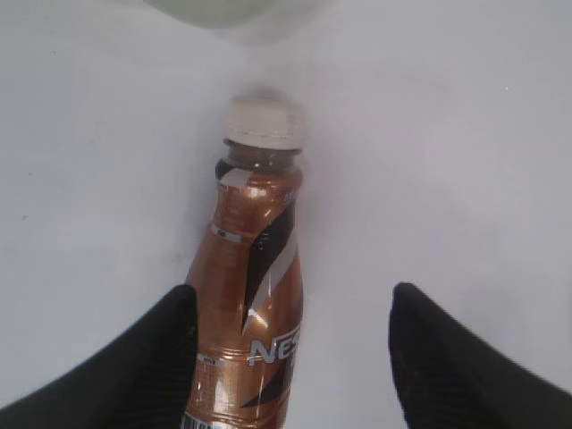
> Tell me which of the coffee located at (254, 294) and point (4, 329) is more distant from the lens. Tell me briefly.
Looks like point (4, 329).
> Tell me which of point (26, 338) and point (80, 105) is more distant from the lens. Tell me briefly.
Looks like point (26, 338).
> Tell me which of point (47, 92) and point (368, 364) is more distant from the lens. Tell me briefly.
Looks like point (368, 364).
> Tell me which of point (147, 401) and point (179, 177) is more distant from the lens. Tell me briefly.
Looks like point (179, 177).
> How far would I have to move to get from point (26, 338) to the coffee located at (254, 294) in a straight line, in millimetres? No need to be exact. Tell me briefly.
Best guess: 142mm.
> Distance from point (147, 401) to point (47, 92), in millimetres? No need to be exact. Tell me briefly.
166mm
